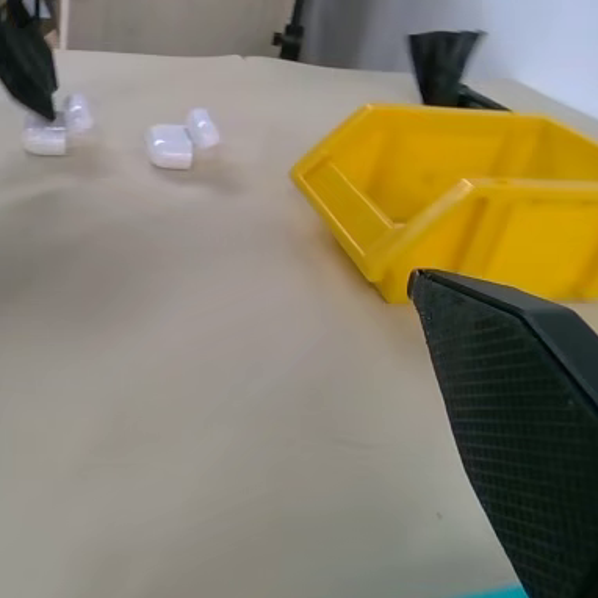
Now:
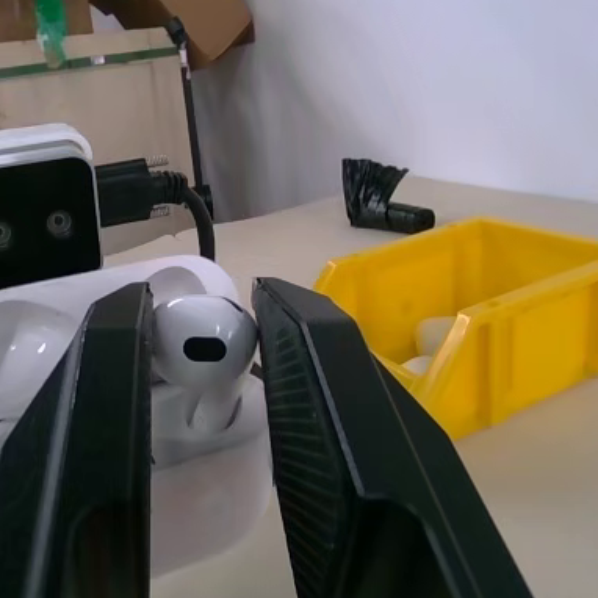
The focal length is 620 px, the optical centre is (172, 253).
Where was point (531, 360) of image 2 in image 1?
[518, 254]
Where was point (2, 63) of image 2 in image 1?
out of view
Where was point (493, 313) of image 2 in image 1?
[497, 191]
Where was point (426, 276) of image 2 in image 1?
[462, 154]
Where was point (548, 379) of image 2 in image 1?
[528, 280]
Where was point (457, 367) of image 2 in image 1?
[439, 230]
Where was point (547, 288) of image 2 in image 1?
[566, 188]
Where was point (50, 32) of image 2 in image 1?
out of view
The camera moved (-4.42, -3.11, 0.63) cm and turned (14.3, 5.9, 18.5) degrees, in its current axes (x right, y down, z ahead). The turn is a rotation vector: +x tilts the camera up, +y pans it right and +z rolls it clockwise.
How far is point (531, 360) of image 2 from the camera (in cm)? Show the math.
In image 1: (518, 254)
Lens distortion: small
With the camera's turn undone = (518, 254) rotated by (-14.3, -5.9, -18.5) degrees = (450, 308)
Disparity in x = 450 - 531 = -81 px
Pixels from centre = 450 - 172 = 278 px
Depth = (focal length * move right - pixels from centre * move ahead) / disparity = (620 * (-4.42) - 278 * 0.63) / (-81) = (-2740.4 - 175.14) / (-81) = -2915.54 / (-81) = 36.0 cm
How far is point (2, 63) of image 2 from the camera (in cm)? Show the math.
In image 1: out of view, so can't triangulate
Estimated depth ~ 88.7 cm
